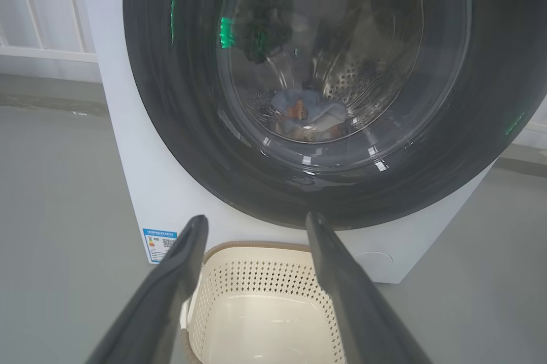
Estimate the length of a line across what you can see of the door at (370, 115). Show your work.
True span ≈ 45.5 cm
Endpoints: (148, 115), (532, 115)
Span in the image = 532 - 148 = 384 px
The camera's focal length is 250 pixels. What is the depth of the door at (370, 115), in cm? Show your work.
Depth = focal length * true span / span in the image = 250 * 45.5 / 384 = 29.6 cm
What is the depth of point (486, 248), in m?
0.713
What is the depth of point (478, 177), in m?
0.385
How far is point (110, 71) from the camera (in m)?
0.310
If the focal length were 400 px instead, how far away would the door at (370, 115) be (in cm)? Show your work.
Depth = focal length * true span / span in the image = 400 * 45.5 / 384 = 47.4 cm
